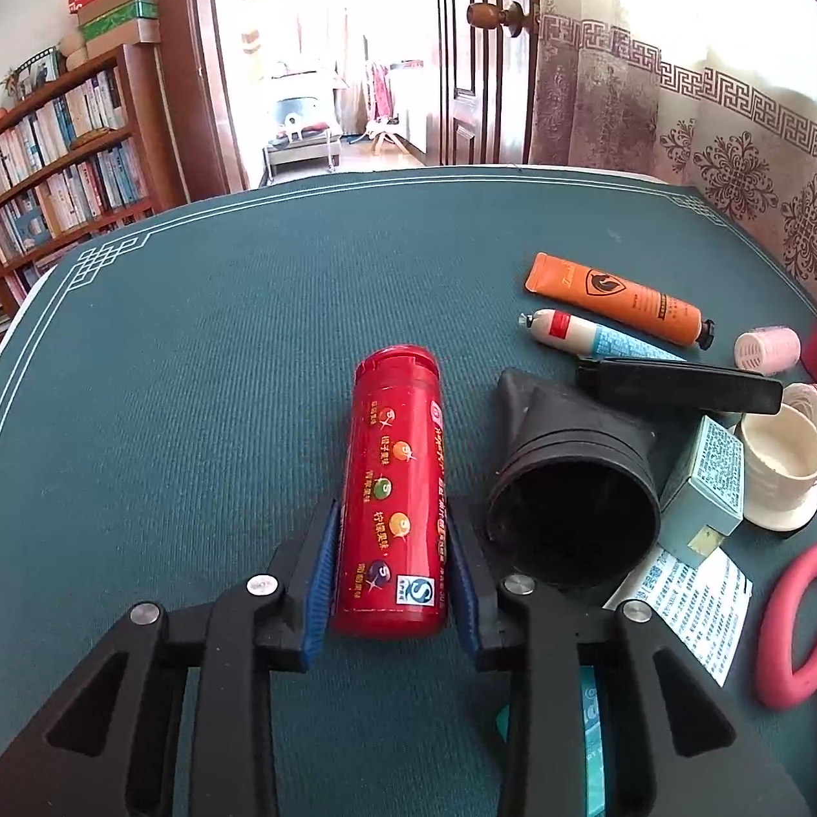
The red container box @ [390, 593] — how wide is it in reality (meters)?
0.029
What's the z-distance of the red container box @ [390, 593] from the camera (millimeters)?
89
